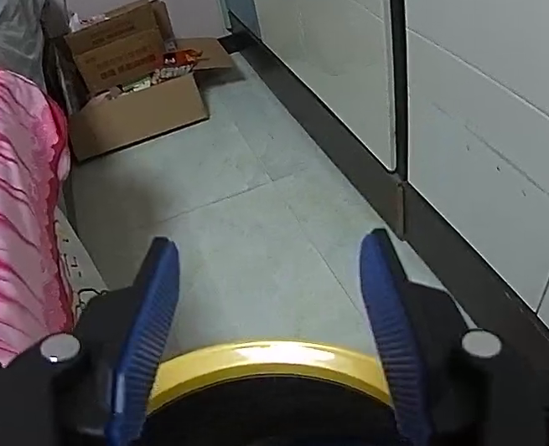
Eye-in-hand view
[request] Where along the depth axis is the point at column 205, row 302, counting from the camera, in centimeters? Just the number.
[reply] 107.8
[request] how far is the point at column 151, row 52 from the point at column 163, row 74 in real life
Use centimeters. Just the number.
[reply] 7.9
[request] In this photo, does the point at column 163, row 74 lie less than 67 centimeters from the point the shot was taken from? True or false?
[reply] false
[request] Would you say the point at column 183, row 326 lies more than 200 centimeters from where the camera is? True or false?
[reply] false
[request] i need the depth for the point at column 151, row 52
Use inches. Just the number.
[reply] 58.5
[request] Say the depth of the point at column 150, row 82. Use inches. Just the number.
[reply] 58.8
